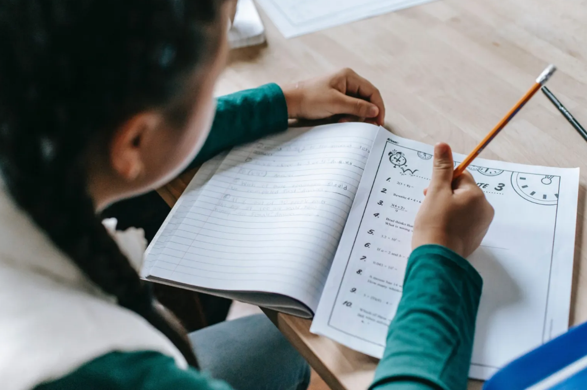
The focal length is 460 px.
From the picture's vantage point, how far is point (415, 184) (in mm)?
517

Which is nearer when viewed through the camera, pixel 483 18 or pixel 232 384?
pixel 232 384

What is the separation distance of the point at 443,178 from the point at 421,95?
22 centimetres

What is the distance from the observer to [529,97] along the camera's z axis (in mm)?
470

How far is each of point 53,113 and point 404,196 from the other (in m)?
0.36

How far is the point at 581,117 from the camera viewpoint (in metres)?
0.60

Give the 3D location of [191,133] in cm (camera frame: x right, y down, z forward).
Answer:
(-8, -5, 38)

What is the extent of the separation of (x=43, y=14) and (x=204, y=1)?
0.10m

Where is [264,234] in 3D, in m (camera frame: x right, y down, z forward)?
(-0.03, 0.04, 0.49)

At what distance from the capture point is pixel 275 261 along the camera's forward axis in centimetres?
45

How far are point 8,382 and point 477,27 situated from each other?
80cm

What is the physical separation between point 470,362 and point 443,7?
673mm

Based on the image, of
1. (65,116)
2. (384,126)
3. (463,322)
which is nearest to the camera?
(65,116)

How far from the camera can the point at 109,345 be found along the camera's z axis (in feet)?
0.98

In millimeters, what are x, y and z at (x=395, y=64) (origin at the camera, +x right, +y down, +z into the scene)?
(161, -207, 726)

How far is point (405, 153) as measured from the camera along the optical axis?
0.56 m

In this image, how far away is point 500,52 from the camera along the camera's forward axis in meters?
0.72

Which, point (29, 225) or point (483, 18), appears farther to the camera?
point (483, 18)

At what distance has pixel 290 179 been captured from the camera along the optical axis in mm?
552

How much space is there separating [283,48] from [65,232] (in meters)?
0.56

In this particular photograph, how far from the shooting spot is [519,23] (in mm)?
775

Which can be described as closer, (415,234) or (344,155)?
(415,234)

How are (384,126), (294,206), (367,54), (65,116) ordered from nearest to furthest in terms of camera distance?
(65,116), (294,206), (384,126), (367,54)
